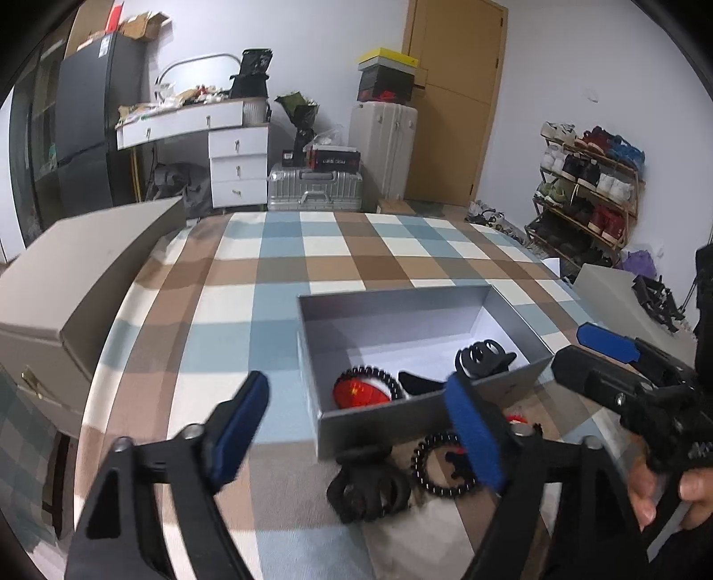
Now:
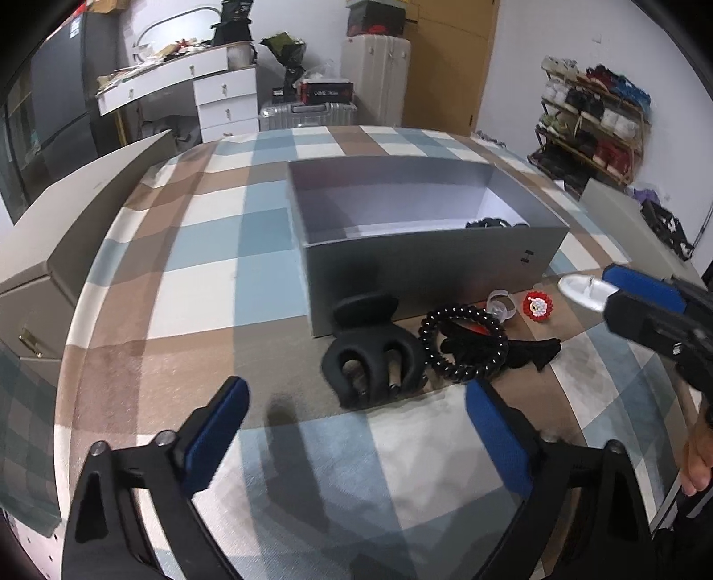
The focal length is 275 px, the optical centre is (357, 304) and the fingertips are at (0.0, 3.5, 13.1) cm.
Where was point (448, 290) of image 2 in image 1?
[437, 422]
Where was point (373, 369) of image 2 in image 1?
[368, 499]
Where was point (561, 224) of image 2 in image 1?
[546, 354]
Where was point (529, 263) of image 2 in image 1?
[512, 392]
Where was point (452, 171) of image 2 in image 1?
[450, 296]
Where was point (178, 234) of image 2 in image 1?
[190, 333]
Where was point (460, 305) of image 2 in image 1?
[448, 433]
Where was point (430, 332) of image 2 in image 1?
[420, 460]
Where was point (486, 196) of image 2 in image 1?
[480, 314]
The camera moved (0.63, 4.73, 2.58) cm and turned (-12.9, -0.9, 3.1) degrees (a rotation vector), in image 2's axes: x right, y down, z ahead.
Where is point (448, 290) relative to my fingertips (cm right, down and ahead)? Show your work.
In image 1: (437, 422)
Lens distortion: too large to triangulate
Depth ≈ 15.7 cm
Right of the camera ≈ 5.4 cm
Down from the camera ≈ -0.8 cm
From the fingertips = (right, down, depth) - fingertips = (5.4, -0.8, 15.7) - (0.0, 3.5, 13.1) = (5.4, -4.3, 2.6) cm
Between the fingers? no
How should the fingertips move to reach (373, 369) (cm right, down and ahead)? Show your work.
In image 1: (368, 499)
Lens distortion: too large to triangulate
Depth ≈ 11.2 cm
Right of the camera = (x - centre x) * depth / focal length = (373 - 357) * 11.2 / 275 = 0.7 cm
Down from the camera = (y - centre y) * depth / focal length = (369 - 304) * 11.2 / 275 = 2.6 cm
From the fingertips = (right, down, depth) - fingertips = (0.7, 2.6, 11.2) - (0.0, 3.5, 13.1) = (0.7, -0.9, -1.9) cm
Between the fingers? maybe
